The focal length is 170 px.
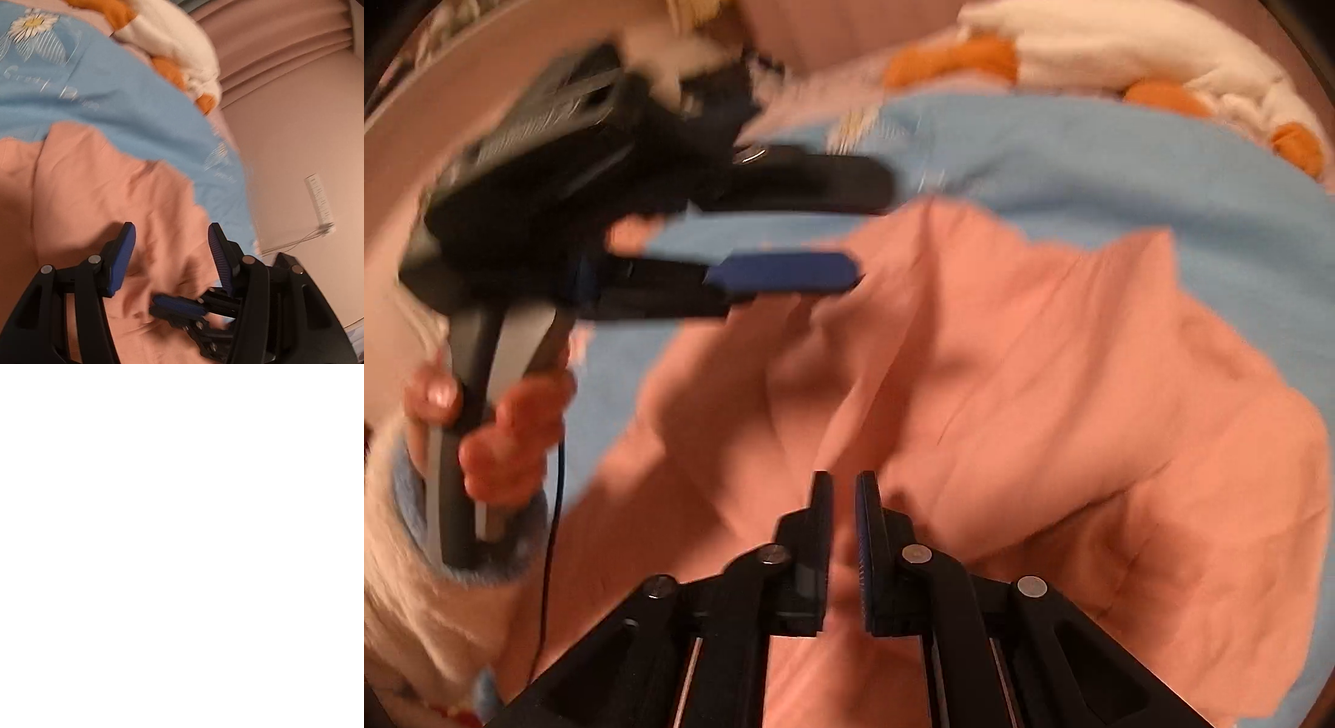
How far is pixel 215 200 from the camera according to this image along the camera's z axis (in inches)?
19.21

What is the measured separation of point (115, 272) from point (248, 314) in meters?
0.063

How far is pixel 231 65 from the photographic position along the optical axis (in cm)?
103.9

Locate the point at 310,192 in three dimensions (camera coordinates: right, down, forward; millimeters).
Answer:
(892, 70, 953)

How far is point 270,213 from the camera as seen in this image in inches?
43.55

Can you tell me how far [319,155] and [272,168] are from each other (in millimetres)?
399

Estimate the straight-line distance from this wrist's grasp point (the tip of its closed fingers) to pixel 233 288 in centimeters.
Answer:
7.1

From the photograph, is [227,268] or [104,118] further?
[104,118]

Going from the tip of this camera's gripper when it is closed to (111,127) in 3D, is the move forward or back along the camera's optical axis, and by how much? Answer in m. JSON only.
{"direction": "forward", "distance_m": 0.062}

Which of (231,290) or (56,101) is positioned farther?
(56,101)

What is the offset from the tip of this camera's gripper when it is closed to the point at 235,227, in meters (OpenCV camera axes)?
(0.190, 0.118, 0.433)

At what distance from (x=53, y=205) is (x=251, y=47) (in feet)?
4.580

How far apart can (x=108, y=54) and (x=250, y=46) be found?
1214 mm

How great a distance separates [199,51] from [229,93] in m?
1.124

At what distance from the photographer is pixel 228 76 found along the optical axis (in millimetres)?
1130

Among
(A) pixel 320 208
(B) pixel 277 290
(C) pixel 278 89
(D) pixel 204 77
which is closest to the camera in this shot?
(B) pixel 277 290

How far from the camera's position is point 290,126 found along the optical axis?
1.086 metres

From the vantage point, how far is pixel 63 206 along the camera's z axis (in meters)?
0.116

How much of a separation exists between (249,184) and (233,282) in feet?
4.134

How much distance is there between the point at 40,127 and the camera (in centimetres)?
12.6

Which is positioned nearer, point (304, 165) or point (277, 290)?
point (277, 290)

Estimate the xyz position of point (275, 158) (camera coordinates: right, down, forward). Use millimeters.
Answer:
(696, -173, 1145)

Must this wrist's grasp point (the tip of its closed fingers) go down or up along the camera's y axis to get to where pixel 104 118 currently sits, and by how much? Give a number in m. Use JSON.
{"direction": "up", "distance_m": 0.112}

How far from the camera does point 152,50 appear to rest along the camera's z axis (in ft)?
0.941

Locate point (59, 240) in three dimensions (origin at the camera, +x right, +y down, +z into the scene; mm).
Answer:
(-95, 46, 104)

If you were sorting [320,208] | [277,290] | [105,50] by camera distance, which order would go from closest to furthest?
[277,290] → [105,50] → [320,208]

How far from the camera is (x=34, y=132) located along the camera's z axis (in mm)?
124
